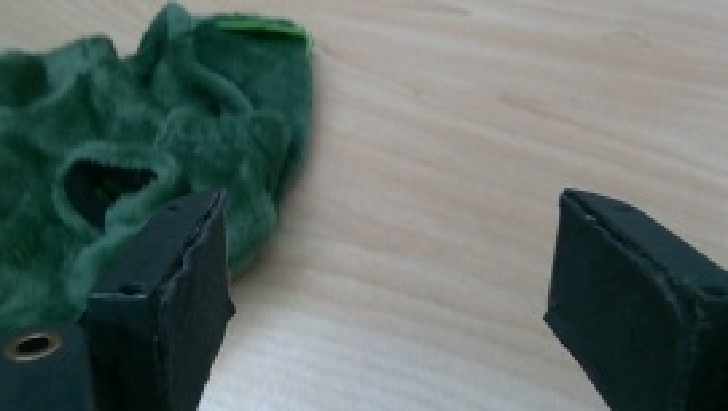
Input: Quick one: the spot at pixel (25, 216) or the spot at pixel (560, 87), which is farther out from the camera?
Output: The spot at pixel (560, 87) is more distant.
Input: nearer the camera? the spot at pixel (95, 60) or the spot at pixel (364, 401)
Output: The spot at pixel (364, 401) sits closer.
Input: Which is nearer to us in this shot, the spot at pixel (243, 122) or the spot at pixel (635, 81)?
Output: The spot at pixel (243, 122) sits closer.
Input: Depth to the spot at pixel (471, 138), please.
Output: Roughly 0.240 meters from the viewpoint.
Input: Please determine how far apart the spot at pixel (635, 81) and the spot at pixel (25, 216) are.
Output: I get 0.248 meters.
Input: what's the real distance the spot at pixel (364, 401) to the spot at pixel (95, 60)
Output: Estimated: 0.197 meters.
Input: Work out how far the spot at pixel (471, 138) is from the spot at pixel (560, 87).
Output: Looks like 0.049 meters.
